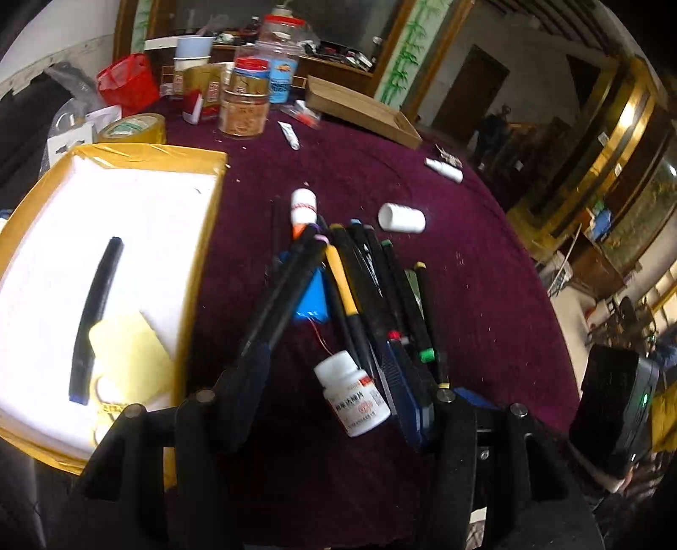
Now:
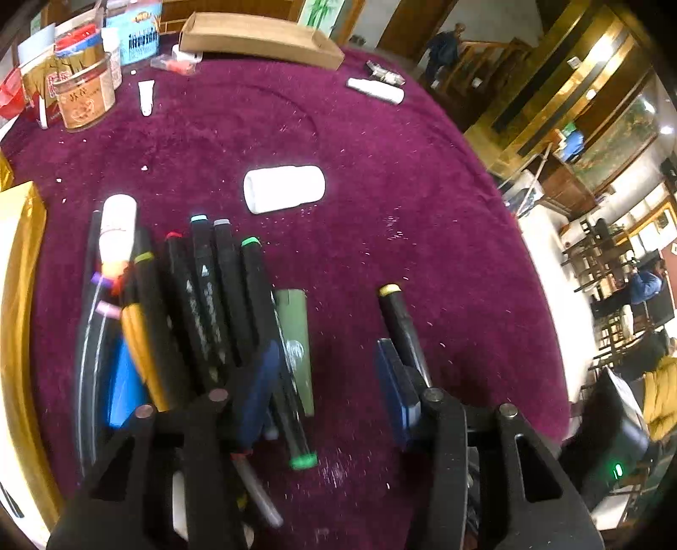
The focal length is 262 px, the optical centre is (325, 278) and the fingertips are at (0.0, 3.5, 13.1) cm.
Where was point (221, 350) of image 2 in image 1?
[380, 289]
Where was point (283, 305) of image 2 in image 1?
[409, 278]
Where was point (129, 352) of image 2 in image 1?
[324, 275]
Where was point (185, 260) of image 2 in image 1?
[354, 240]
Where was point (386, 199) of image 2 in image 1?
[455, 243]
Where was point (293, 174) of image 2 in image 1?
[410, 212]
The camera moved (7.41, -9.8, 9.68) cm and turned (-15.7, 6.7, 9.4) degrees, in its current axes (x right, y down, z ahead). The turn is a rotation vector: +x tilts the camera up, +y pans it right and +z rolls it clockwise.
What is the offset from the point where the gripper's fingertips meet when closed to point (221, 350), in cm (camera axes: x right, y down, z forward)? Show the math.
In image 1: (380, 289)
Lens distortion: small
Corrected for the turn = (380, 289) rotated by (15.7, -6.7, -9.4) degrees = (345, 210)
Shift in y = 210 - 350 = -140 px
Pixels from centre = 210 - 278 = -68 px
Depth = (focal length * move down - pixels from centre * move ahead) / shift = (262 * (-9.8) - (-68) * 9.68) / (-140) = (-2567.6 - (-658.24)) / (-140) = -1909.36 / (-140) = 13.6 cm
Right of the camera: about -5.9 cm
Down from the camera: about 4.1 cm
From the fingertips = (right, down, depth) - fingertips = (-5.9, 4.1, 13.6) - (0.0, 3.5, 13.1) = (-5.9, 0.6, 0.5) cm
If I closed now, would that point be between the fingertips? no
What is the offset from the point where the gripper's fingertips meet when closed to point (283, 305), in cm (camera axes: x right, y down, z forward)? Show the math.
In image 1: (409, 278)
Lens distortion: small
Corrected for the turn = (409, 278) rotated by (15.7, -6.7, -9.4) degrees = (372, 194)
Shift in y = 194 - 305 = -111 px
Pixels from centre = 194 - 278 = -84 px
Depth = (focal length * move down - pixels from centre * move ahead) / shift = (262 * (-9.8) - (-84) * 9.68) / (-111) = (-2567.6 - (-813.12)) / (-111) = -1754.48 / (-111) = 15.8 cm
Right of the camera = (x - centre x) * depth / focal length = (283 - 325) * 15.8 / 262 = -2.5 cm
Down from the camera = (y - centre y) * depth / focal length = (305 - 278) * 15.8 / 262 = 1.6 cm
From the fingertips = (right, down, depth) - fingertips = (-2.5, 1.6, 15.8) - (0.0, 3.5, 13.1) = (-2.5, -1.9, 2.7) cm
If I closed now, would that point be between the fingertips? no
